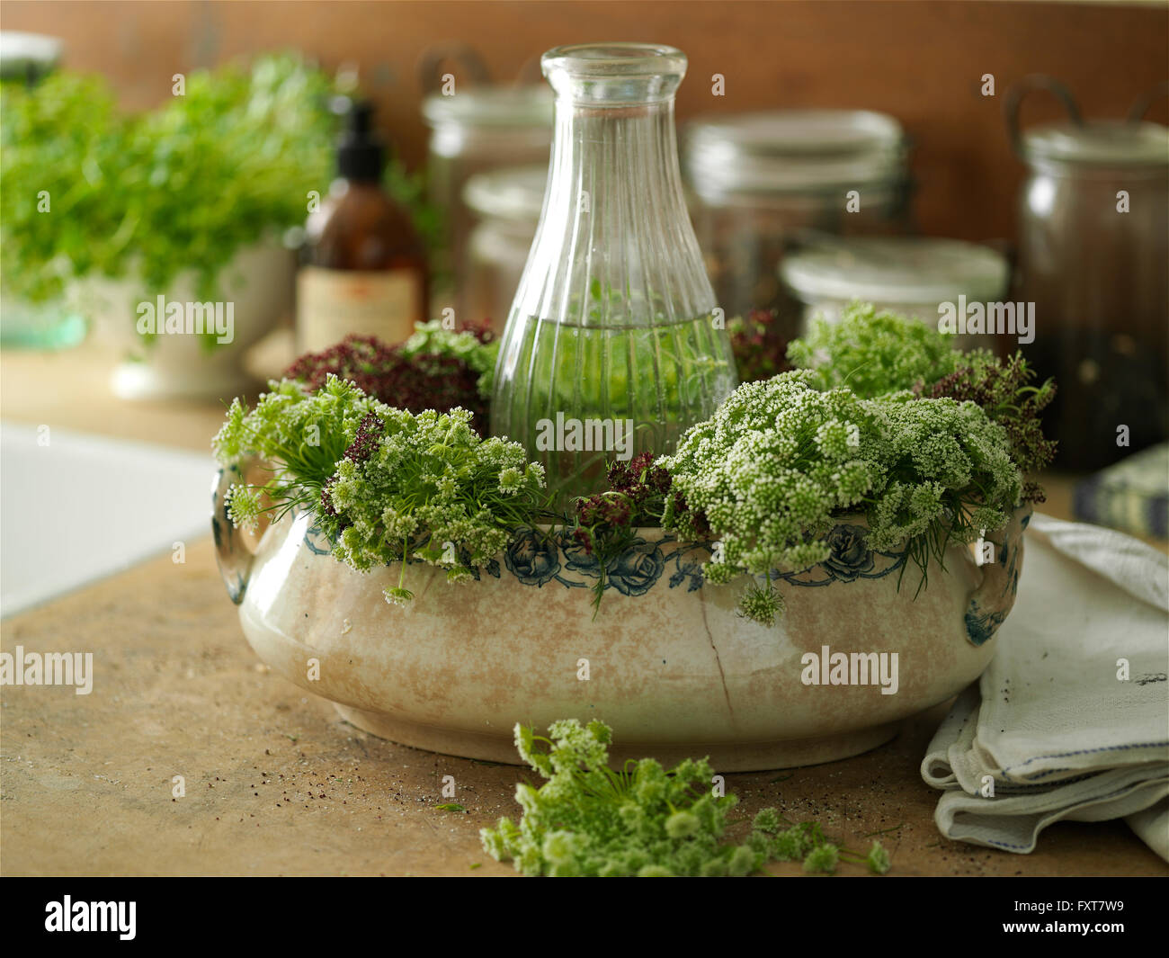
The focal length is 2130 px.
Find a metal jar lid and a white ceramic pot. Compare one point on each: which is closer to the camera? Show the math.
Metal jar lid: at (896, 271), depth ≈ 115.5 cm
White ceramic pot: at (627, 649), depth ≈ 75.4 cm
Comparison: 75.4 < 115.5
Answer: white ceramic pot
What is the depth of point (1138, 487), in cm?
109.2
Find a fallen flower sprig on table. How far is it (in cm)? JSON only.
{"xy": [641, 817], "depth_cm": 72.2}
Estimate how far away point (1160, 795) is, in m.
0.750
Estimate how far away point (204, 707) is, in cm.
86.0
